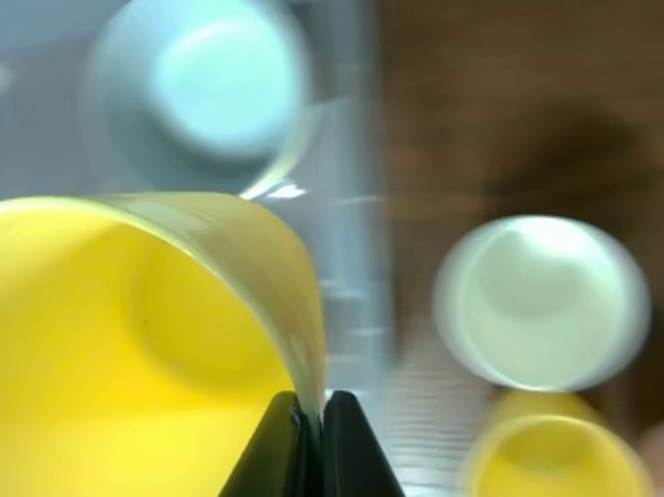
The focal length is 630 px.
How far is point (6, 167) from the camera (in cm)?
44.8
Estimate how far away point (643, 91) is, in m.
0.33
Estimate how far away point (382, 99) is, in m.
0.37
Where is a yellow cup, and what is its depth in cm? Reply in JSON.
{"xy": [556, 480], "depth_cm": 34.4}
